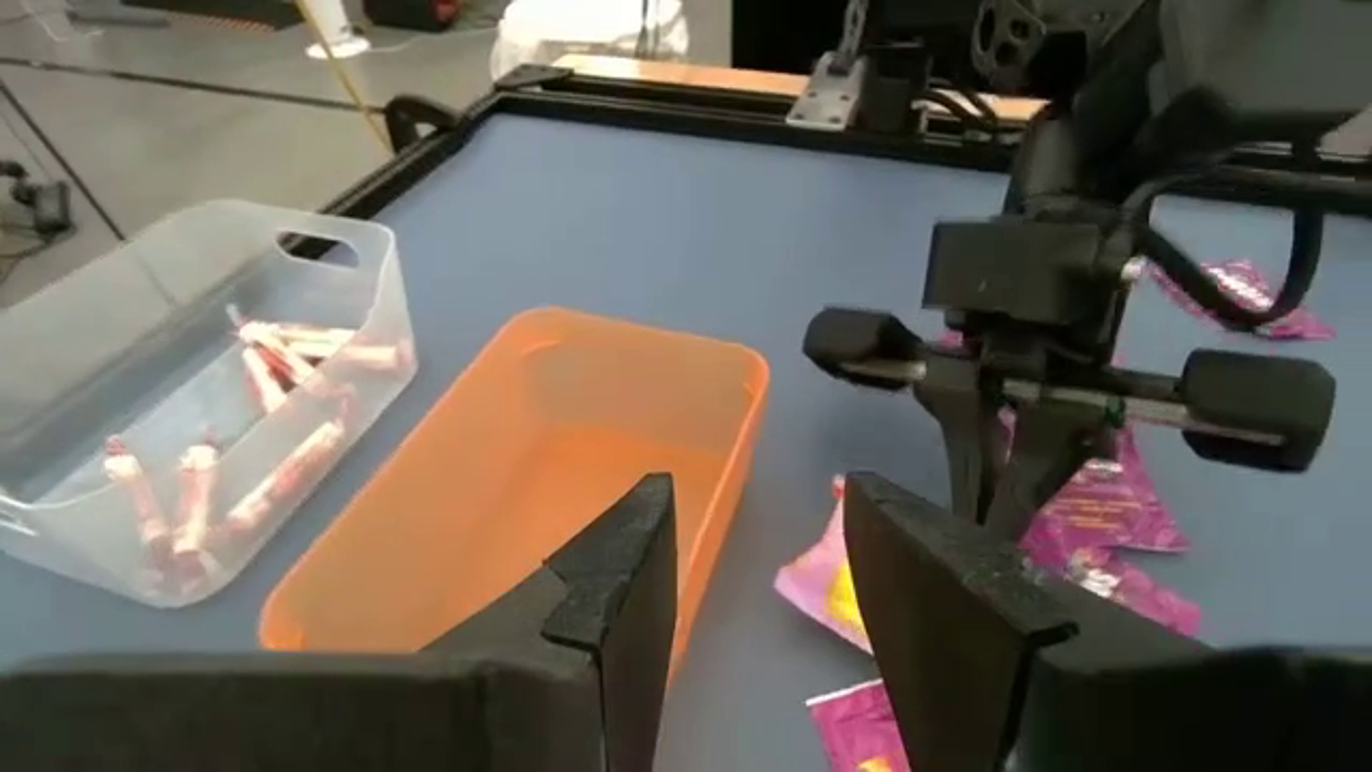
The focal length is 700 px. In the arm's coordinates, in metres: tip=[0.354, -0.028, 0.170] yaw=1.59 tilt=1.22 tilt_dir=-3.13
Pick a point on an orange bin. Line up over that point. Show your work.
Orange bin: at (597, 399)
Spot straight below the gripper: below the image
Gap right in the image ≈ -0.055 m
Gap up in the image ≈ 0.193 m
Image right, in the arm's axes = (cos(yaw), sin(yaw)) = (cos(1.59), sin(1.59)) = (-0.019, 1.000)
Image up, in the arm's axes = (-sin(yaw), cos(yaw)) = (-1.000, -0.019)
Move = gap right × image right + gap up × image up = -0.055 × (-0.019, 1.000) + 0.193 × (-1.000, -0.019) = (-0.192, -0.059) m
New position = tip + move = (0.354, -0.028) + (-0.192, -0.059) = (0.162, -0.087) m
Length of the move = √((-0.192)² + (-0.059)²) = 0.201 m
Lined up before moving (within 0.02 m)? 0.201 ≥ 0.02, so no
